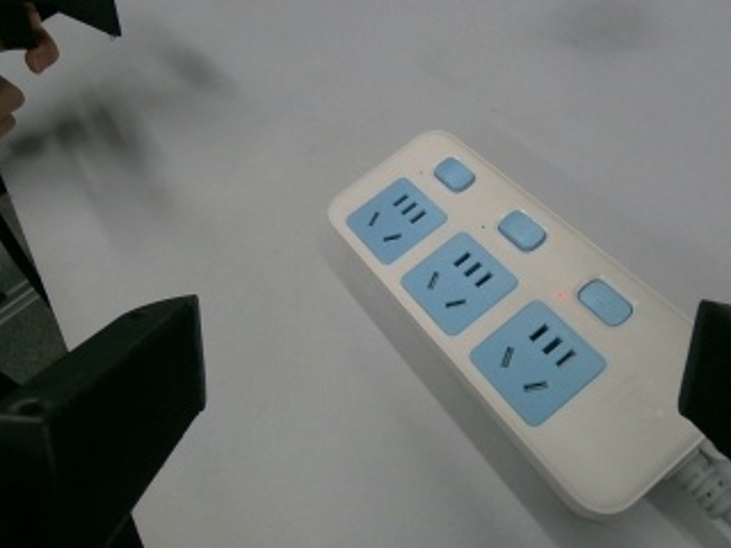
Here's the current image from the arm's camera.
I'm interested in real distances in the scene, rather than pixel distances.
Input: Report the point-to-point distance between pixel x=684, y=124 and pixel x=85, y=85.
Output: approx. 16.6 in
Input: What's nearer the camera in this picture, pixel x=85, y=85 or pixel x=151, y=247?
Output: pixel x=151, y=247
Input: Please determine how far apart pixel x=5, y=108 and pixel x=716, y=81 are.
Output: approx. 16.2 in
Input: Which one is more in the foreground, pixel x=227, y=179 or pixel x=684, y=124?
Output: pixel x=684, y=124
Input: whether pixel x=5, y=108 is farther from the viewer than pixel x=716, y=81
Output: yes
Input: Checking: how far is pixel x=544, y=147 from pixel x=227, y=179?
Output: approx. 7.2 in
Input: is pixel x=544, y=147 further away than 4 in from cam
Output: yes
